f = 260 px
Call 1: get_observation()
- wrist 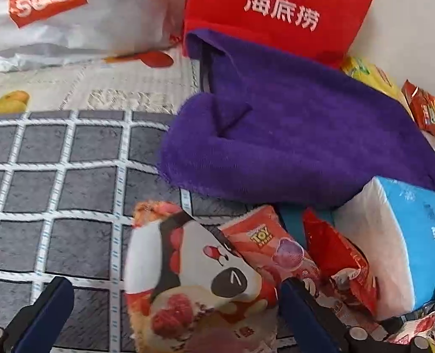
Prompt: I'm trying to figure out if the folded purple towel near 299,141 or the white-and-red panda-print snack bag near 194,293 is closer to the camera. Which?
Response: Pretty sure it's the white-and-red panda-print snack bag.

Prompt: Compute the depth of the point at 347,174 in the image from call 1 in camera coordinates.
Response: Depth: 6.5 in.

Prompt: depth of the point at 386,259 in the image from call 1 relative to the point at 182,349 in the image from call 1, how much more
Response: The gap is 2.1 in.

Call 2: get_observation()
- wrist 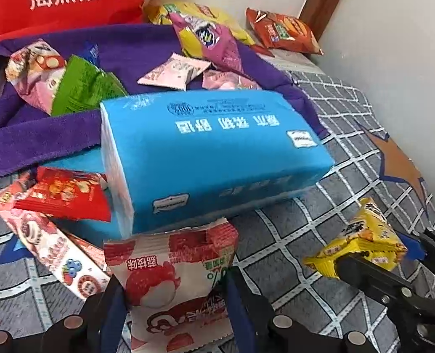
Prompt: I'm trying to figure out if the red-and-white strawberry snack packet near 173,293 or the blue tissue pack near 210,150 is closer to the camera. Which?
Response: It's the red-and-white strawberry snack packet.

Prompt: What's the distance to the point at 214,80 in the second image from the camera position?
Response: The camera is 10.9 in from the point at 214,80 in the second image.

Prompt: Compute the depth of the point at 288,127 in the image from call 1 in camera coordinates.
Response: 9.5 in, roughly.

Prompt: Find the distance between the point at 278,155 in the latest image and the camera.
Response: Close to 6.5 in.

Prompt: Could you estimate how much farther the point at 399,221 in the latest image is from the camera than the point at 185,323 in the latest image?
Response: It's 5.6 in farther away.

